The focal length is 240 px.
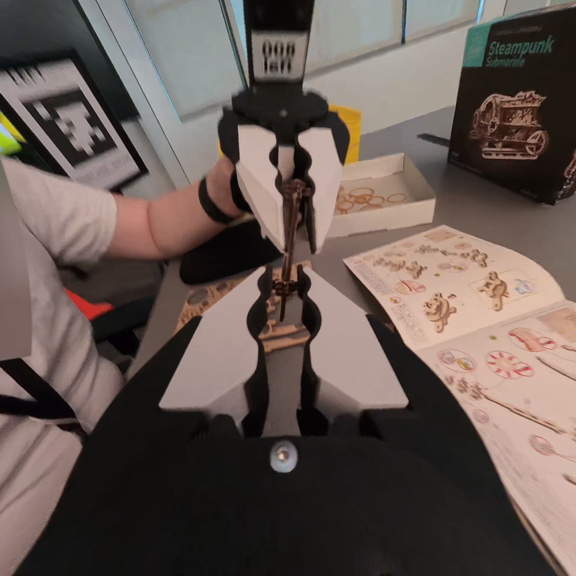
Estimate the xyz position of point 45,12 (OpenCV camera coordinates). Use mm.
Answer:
(-869, -985, 865)

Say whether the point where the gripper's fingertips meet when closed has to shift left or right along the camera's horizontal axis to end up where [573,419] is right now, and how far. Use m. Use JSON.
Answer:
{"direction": "right", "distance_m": 0.179}

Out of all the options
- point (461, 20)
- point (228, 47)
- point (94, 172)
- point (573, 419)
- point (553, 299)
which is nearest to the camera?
point (573, 419)

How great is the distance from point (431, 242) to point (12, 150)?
6.833 ft

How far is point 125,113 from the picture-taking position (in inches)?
42.72

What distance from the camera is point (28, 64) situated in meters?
0.544

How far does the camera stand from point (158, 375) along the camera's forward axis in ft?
0.234

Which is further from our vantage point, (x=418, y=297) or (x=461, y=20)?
(x=461, y=20)

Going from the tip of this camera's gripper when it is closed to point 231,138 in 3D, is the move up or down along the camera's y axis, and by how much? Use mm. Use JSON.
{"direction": "up", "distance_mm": 85}

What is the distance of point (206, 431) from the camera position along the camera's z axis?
6.3cm

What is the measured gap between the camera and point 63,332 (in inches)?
12.21

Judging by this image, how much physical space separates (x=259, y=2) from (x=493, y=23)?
1.074 ft

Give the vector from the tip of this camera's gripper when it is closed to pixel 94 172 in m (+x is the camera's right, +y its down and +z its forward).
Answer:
(-0.546, -0.314, 0.530)

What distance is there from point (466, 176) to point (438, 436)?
462mm

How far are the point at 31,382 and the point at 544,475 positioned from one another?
43.4 cm

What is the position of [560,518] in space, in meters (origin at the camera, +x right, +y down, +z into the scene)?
(0.140, 0.119, 0.124)

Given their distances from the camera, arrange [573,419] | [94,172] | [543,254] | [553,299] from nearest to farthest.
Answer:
[573,419] → [553,299] → [543,254] → [94,172]

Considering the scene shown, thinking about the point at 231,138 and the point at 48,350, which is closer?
the point at 231,138

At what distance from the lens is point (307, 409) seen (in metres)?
0.195

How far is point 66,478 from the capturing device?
0.268 metres

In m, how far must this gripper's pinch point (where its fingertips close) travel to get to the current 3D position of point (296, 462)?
0.114

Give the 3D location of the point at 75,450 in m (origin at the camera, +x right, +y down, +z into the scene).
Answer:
(-0.245, 0.187, 0.278)

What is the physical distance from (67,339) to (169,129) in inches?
106.87

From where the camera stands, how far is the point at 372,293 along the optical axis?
24.6cm

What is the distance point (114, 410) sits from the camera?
6.3 cm

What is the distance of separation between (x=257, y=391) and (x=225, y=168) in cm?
24.5

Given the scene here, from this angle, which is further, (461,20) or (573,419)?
(461,20)
